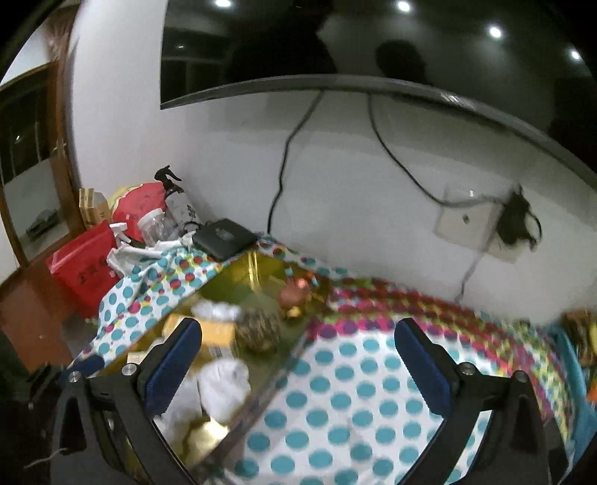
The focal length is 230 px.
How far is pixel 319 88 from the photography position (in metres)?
0.23

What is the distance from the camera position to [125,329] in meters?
0.27

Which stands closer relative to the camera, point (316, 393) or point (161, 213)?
point (316, 393)

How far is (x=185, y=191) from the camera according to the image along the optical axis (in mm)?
543

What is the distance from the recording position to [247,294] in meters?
0.36

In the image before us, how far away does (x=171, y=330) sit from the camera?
8.94 inches

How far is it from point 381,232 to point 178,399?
1.196 ft

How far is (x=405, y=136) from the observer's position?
0.894 ft

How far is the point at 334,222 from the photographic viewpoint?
399 mm

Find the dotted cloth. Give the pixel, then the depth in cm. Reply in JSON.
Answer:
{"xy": [355, 395], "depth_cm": 22.9}

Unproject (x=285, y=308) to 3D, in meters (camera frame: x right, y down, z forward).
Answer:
(-0.017, 0.075, 0.307)

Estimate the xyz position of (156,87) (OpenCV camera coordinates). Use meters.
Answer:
(-0.380, -0.447, 0.410)

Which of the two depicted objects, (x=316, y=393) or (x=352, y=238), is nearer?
(x=316, y=393)

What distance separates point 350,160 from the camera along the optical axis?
1.083 feet

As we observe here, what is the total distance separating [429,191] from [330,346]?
267 millimetres

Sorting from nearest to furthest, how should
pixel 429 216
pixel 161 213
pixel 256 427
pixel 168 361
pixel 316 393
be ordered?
pixel 168 361
pixel 256 427
pixel 316 393
pixel 429 216
pixel 161 213

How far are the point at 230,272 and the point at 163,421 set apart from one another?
0.24m

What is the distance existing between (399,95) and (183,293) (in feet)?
1.37
